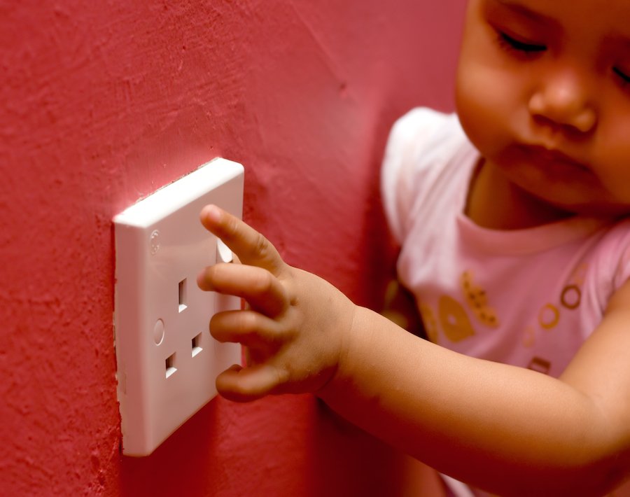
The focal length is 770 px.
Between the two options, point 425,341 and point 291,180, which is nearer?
point 425,341

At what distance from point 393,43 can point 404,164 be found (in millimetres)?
111

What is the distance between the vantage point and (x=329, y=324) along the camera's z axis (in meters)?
0.40

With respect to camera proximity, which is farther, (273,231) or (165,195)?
(273,231)

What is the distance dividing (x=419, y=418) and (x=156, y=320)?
0.52 feet

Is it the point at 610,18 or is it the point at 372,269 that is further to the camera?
the point at 372,269

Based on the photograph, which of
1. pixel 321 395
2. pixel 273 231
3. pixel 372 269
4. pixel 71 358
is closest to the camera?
pixel 71 358

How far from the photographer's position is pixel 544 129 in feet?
1.75

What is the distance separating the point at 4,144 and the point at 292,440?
0.38 m

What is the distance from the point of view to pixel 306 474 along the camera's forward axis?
0.63 metres

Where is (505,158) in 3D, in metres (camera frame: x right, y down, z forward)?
(0.14, -0.07, 0.58)

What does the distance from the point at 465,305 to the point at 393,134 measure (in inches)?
6.8

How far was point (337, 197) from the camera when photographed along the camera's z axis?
0.63m

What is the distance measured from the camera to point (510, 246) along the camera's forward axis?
0.67 metres

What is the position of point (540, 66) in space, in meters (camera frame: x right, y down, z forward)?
(0.15, -0.12, 0.52)

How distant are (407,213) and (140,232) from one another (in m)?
0.42

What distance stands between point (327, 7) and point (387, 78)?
0.15 metres

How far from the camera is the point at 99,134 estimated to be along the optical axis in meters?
0.34

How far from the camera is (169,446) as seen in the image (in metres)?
0.44

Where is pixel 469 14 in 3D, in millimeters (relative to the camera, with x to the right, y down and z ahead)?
(118, -178, 589)

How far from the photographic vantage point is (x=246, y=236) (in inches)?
14.2

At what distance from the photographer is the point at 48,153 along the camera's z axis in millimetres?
310

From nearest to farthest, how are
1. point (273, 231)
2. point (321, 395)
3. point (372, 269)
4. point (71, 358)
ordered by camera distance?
point (71, 358), point (321, 395), point (273, 231), point (372, 269)
